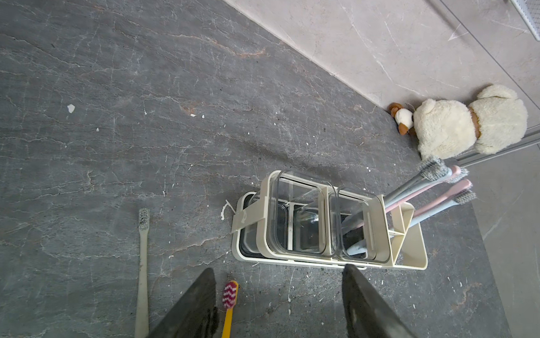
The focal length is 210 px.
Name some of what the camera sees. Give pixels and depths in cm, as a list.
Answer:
- toothbrush holder [410,252]: 28.8 cm

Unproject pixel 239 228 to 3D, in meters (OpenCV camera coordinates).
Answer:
(-0.035, 0.065, 0.256)

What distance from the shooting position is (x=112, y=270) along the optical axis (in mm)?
220

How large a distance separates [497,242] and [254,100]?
0.818 metres

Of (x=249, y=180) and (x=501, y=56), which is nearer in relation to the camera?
(x=249, y=180)

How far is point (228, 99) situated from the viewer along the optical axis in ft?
1.153

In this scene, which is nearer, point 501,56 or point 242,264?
point 242,264

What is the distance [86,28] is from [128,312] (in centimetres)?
33.0

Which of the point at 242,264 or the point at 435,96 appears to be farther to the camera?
the point at 435,96

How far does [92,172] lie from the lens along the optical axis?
23.9cm

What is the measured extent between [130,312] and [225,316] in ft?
0.308

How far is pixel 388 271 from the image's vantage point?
0.386 meters

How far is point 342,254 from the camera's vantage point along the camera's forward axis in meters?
0.224

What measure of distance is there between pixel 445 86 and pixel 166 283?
28.26 inches

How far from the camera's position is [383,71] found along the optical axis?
1.735ft

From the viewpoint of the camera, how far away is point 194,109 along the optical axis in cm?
31.8

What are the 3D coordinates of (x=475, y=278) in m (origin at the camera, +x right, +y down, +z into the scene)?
(0.510, 0.254, 0.511)

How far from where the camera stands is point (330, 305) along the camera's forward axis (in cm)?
31.3
